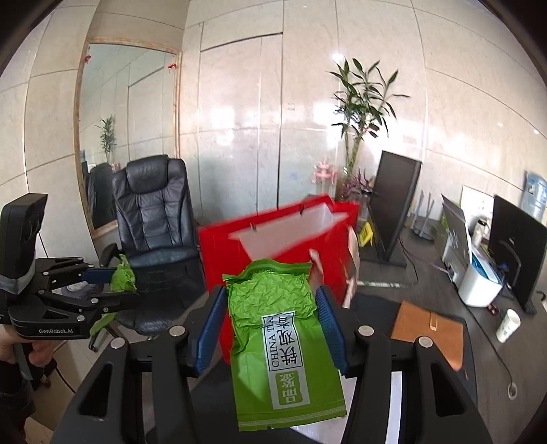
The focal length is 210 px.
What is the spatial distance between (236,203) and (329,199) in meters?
1.498

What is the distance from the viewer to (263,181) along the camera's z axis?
1598 mm

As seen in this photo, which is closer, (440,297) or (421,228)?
(440,297)

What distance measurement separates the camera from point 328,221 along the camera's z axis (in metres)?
0.354

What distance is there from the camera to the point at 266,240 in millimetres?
287

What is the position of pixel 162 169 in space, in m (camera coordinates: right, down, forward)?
(-0.634, -0.401, 1.090)

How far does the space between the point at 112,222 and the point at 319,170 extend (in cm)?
157.9

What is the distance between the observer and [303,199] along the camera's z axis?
5.017ft

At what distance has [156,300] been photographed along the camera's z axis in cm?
93.7

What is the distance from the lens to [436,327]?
36.6 centimetres

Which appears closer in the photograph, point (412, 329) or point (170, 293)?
point (412, 329)

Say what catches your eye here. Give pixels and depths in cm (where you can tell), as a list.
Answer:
- paper cup [508, 324]
- brown notebook [430, 328]: 36.9 cm

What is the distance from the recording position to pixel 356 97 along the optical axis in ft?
3.251

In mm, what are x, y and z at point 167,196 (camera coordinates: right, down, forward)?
(-630, -248, 1174)

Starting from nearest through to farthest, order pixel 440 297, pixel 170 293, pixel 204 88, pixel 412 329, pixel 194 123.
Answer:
1. pixel 412 329
2. pixel 440 297
3. pixel 170 293
4. pixel 204 88
5. pixel 194 123

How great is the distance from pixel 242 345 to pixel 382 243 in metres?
0.634

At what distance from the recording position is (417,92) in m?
0.853

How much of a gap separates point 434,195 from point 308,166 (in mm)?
930
